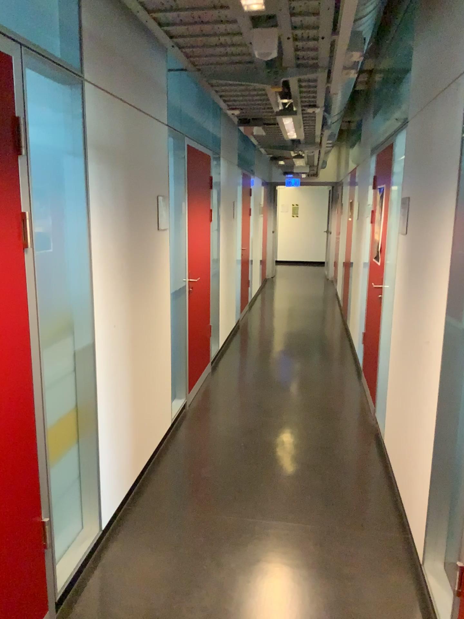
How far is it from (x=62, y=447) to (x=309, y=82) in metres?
2.23

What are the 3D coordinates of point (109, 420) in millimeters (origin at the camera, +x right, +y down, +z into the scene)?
(-623, 601, 2613)

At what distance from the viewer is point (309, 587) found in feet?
7.40

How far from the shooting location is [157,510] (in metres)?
2.81

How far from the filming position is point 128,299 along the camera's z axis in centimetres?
275

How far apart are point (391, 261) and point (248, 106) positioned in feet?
4.65

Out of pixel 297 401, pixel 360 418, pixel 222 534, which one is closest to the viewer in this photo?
pixel 222 534

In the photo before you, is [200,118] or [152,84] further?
[200,118]

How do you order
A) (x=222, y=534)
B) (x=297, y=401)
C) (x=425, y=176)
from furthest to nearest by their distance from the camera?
1. (x=297, y=401)
2. (x=222, y=534)
3. (x=425, y=176)

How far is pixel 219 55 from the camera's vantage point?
91.9 inches

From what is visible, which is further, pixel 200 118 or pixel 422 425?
pixel 200 118

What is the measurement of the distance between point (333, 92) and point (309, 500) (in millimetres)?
2313

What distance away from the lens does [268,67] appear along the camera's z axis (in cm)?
252

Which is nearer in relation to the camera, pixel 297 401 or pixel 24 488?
pixel 24 488

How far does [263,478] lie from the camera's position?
3.14 m

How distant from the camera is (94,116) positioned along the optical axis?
2.23 m

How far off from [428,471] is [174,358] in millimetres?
2253

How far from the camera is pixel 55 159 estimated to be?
215 centimetres

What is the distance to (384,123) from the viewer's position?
12.3 feet

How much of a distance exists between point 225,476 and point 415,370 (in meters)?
1.41

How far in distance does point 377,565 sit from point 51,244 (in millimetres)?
2075

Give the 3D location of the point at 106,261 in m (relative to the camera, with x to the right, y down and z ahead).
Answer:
(-0.59, -0.20, 2.44)

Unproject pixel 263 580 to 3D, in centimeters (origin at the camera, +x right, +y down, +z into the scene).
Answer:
(14, 124, 229)
